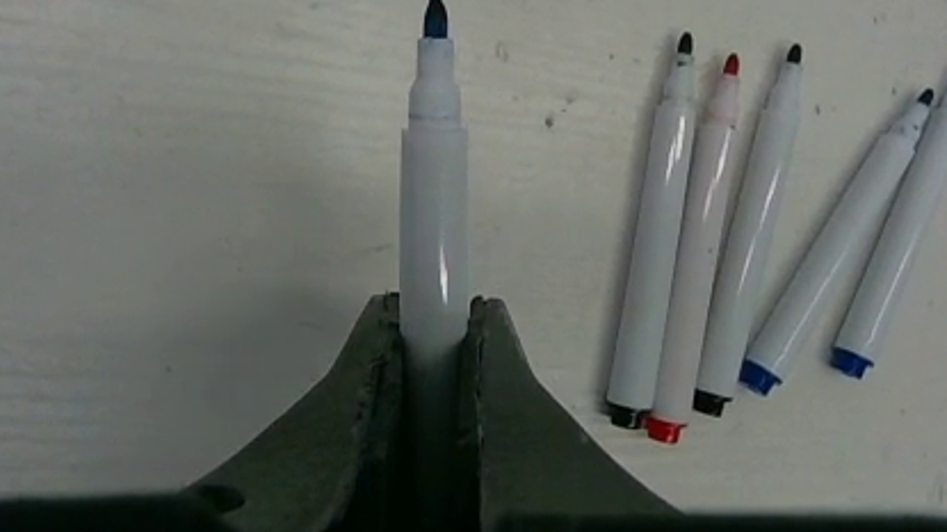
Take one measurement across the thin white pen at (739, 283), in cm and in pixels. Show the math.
True span ≈ 8.8 cm
Edges: (710, 414), (793, 47)
Span in pixels = √((793 - 710)² + (414 - 47)²) = 376 px
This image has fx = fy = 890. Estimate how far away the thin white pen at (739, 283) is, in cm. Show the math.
Distance = focal length · true span / span in pixels = 890 · 8.8 / 376 = 20.8 cm
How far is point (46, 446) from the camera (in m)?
0.162
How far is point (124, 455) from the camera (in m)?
0.166
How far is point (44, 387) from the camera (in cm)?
16.1
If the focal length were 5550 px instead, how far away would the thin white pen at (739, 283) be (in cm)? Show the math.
Distance = focal length · true span / span in pixels = 5550 · 8.8 / 376 = 129.9 cm
